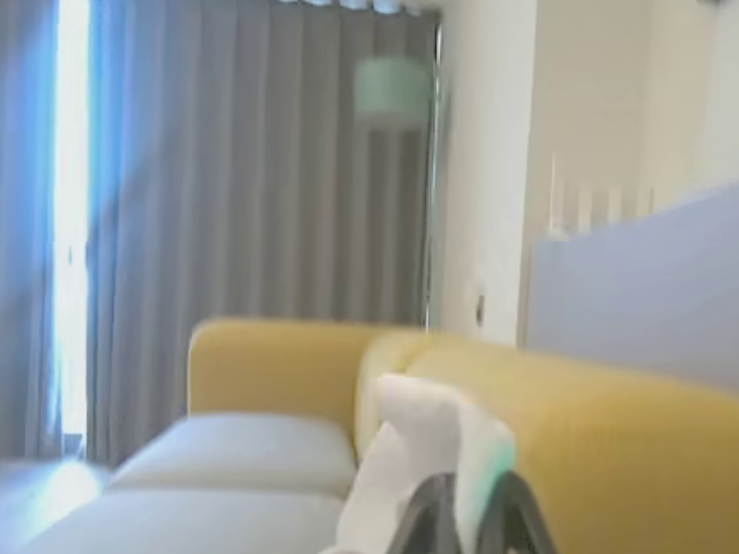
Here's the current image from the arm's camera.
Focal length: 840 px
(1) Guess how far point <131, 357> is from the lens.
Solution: roughly 3.9 m
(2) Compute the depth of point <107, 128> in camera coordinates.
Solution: roughly 3.9 m
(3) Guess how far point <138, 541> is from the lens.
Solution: roughly 1.3 m
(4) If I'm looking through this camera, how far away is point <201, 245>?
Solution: roughly 3.9 m
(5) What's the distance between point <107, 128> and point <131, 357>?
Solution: roughly 1.0 m
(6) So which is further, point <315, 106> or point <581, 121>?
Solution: point <315, 106>
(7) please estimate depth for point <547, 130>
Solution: roughly 2.0 m
